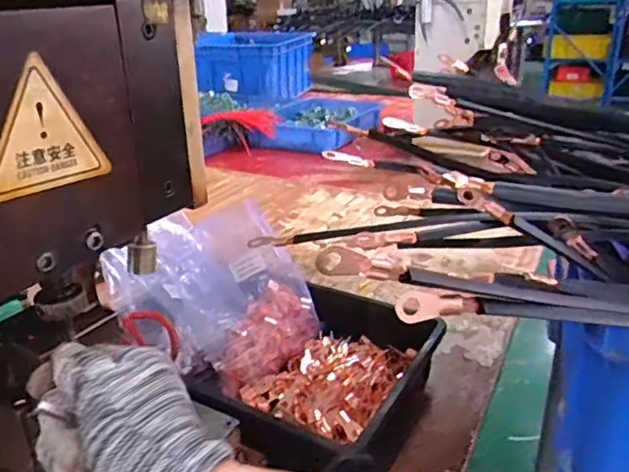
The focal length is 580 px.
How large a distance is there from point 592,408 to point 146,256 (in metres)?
0.402

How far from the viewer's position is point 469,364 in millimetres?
687

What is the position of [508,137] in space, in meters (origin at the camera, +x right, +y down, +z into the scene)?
(0.220, -0.111, 0.657)

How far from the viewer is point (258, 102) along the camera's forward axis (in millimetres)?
2152

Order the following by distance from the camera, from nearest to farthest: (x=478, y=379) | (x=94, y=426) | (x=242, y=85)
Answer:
(x=94, y=426) < (x=478, y=379) < (x=242, y=85)

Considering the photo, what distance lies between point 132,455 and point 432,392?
0.471 m

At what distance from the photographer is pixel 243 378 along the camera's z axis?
0.648 m

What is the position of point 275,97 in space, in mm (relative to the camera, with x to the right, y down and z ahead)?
(-147, -520, 2165)

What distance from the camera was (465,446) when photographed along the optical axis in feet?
1.838

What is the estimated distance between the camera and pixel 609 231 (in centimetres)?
50.4

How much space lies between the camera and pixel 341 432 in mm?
564

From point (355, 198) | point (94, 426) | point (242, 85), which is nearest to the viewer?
point (94, 426)

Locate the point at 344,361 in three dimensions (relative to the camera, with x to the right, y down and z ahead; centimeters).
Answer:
(3.4, 14.2, 65.2)

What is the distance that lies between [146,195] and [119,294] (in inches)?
14.32

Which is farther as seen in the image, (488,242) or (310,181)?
(310,181)

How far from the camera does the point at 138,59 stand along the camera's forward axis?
34.3 centimetres

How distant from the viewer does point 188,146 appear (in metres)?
0.396

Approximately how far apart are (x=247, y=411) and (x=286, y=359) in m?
0.147

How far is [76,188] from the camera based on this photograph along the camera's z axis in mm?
325

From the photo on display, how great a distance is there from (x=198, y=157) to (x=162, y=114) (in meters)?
0.043

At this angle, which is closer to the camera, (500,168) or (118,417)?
(118,417)

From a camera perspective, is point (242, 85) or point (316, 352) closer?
point (316, 352)

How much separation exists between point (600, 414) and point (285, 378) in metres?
0.317
